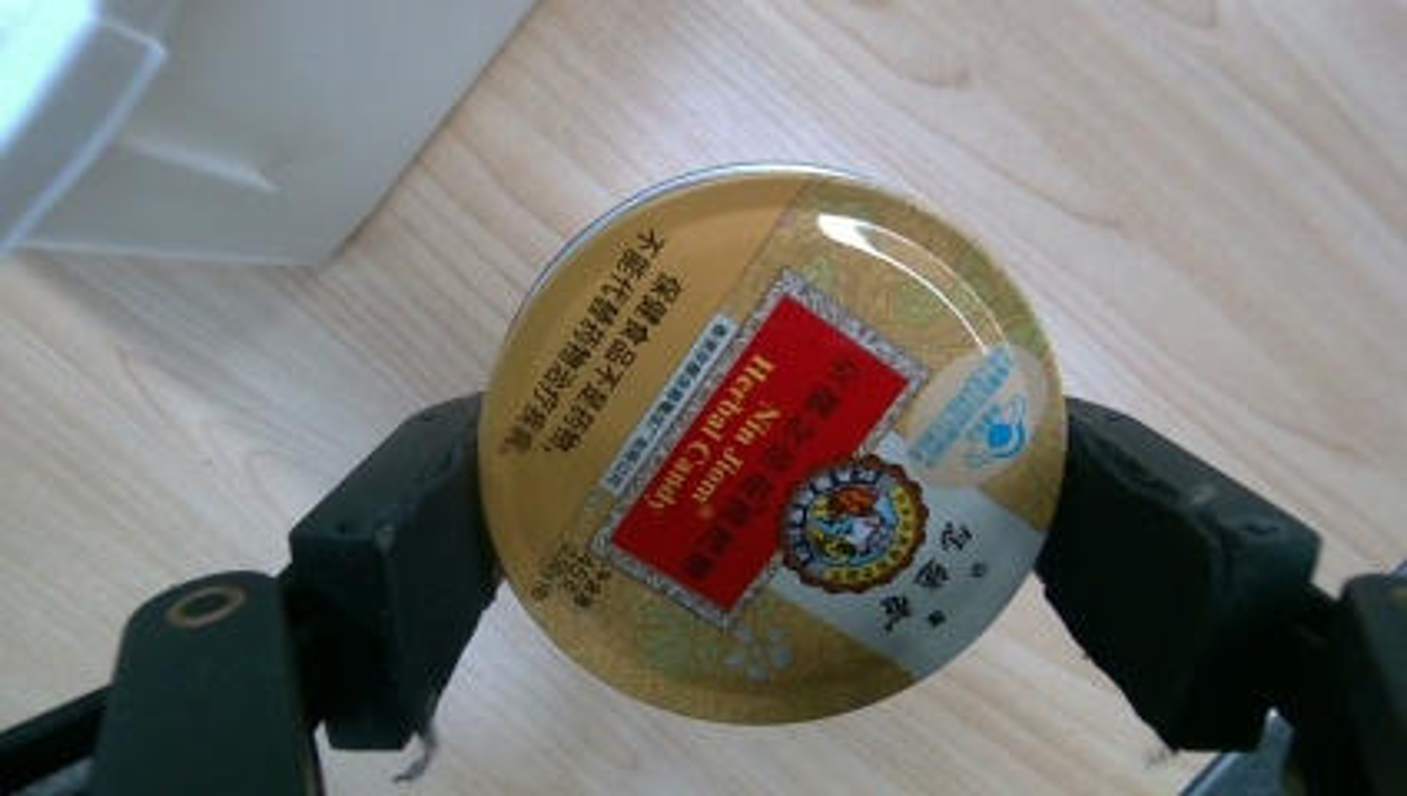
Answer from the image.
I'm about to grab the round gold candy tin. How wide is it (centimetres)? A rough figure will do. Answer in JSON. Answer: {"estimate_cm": 7}
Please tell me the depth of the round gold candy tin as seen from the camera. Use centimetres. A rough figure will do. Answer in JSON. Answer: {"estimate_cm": 8}
